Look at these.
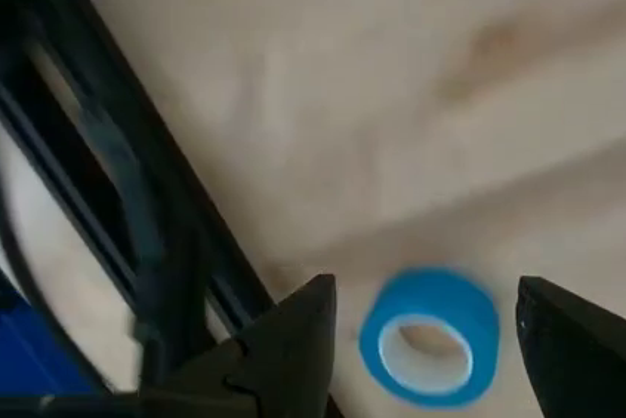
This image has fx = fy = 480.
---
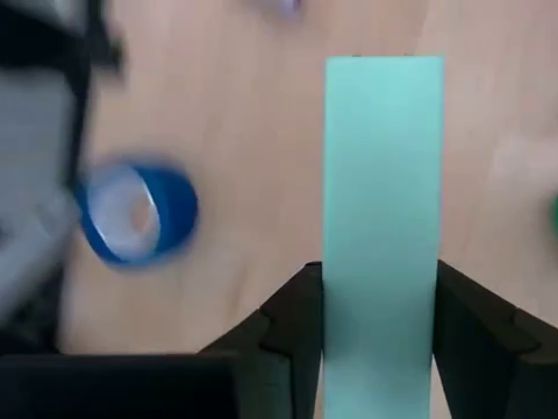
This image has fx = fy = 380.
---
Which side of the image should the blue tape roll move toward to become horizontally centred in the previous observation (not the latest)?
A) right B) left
B

